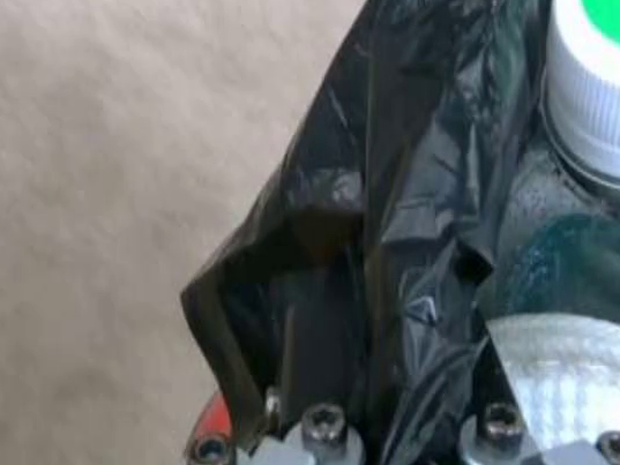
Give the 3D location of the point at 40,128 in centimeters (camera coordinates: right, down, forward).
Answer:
(-28.5, -8.2, 61.3)

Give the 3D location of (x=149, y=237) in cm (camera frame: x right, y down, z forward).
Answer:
(-17.3, 0.4, 61.8)

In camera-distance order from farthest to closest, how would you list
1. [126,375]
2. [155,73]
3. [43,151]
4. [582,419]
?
[155,73]
[43,151]
[126,375]
[582,419]

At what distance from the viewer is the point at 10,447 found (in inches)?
18.37

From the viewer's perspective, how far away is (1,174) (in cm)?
57.0

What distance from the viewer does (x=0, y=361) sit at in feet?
1.615

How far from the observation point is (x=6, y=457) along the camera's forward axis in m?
0.462

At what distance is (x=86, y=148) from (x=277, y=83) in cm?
29.7

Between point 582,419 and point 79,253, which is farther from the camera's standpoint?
point 79,253

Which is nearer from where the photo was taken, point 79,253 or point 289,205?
point 289,205

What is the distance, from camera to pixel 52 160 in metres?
0.602

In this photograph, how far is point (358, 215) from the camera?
0.329 ft

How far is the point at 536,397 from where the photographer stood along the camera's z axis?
0.101 meters

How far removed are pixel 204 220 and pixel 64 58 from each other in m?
0.214

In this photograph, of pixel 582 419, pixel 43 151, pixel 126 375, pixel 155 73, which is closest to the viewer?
pixel 582 419

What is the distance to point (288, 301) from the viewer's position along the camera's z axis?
0.111 meters

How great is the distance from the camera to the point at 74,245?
0.573 metres

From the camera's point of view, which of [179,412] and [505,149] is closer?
[505,149]

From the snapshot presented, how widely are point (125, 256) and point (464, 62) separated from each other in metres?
0.545

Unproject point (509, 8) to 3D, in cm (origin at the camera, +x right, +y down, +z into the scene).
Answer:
(3.5, -2.9, 10.0)

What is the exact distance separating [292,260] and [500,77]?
45mm

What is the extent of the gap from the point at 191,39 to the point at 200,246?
0.249 meters

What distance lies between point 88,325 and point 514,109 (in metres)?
0.516
